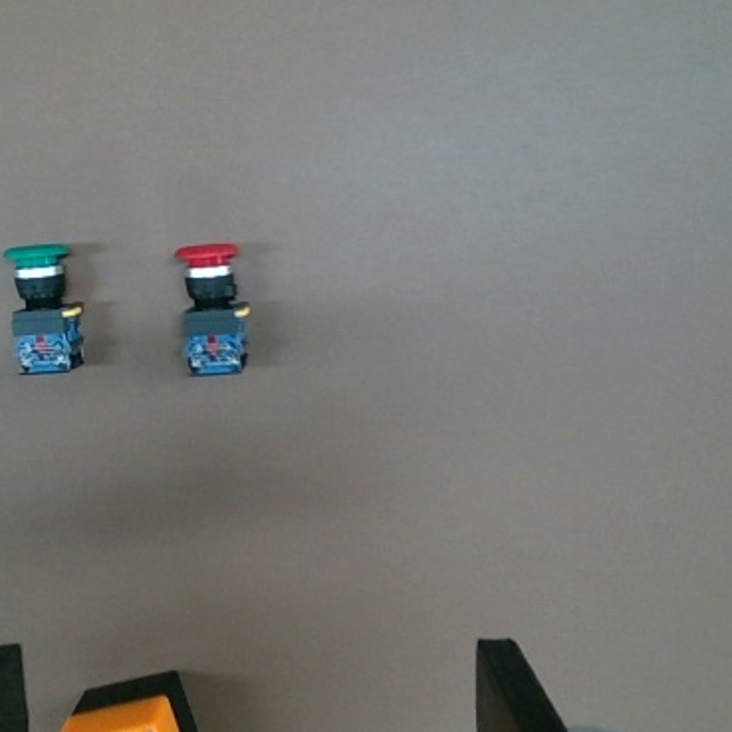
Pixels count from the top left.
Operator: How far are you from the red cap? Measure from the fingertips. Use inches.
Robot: The red cap is 12.6 in away.
